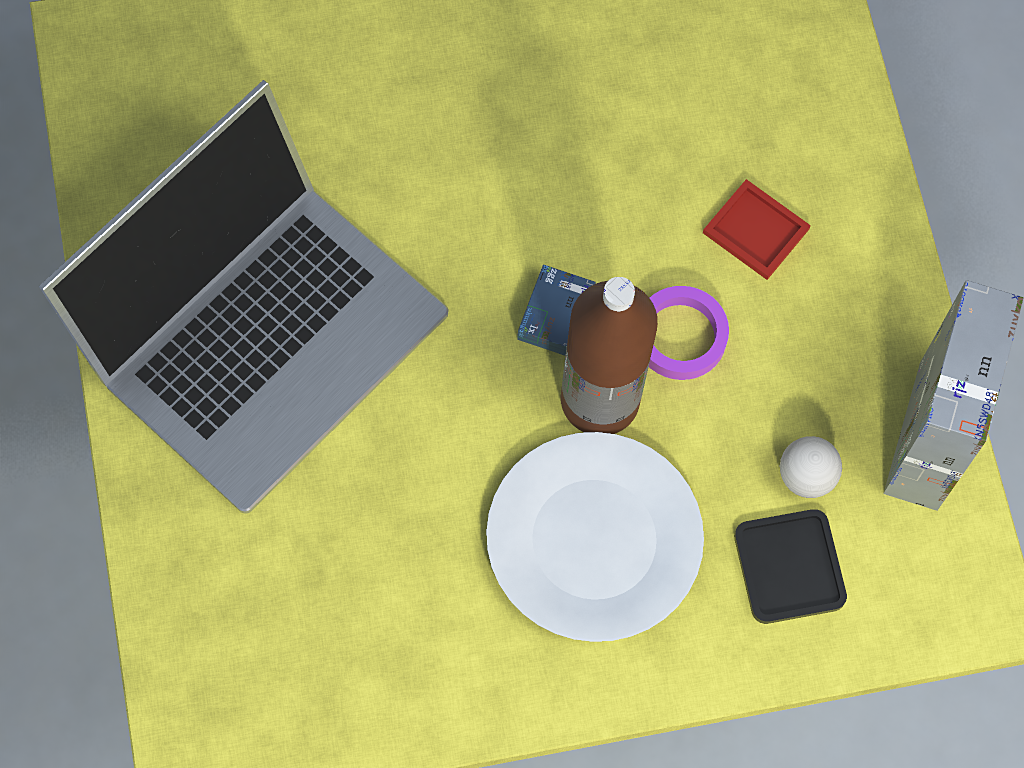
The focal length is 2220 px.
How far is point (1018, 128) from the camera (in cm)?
359.5
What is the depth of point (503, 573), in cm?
235.8
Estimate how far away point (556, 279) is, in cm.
246.3
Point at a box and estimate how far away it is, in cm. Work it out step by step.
Pixel: (551, 309)
Edge pixels: (541, 347), (569, 273)
Span in pixels = √((569 - 541)² + (347 - 273)²) = 79 px
True span ≈ 9.0 cm
Distance from the camera = focal length · true span / span in pixels = 2220 · 9.0 / 79 = 252.9 cm
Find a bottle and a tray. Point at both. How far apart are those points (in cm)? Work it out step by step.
Bottle: pixel (607, 356), depth ≈ 220.9 cm
Tray: pixel (790, 566), depth ≈ 238.2 cm
Gap across the image ≈ 30.3 cm
Depth gap = 238.2 - 220.9 = 17.3 cm
Straight-line distance = √(gap across the image² + depth gap²) = √(30.3² + 17.3²) = 34.9 cm
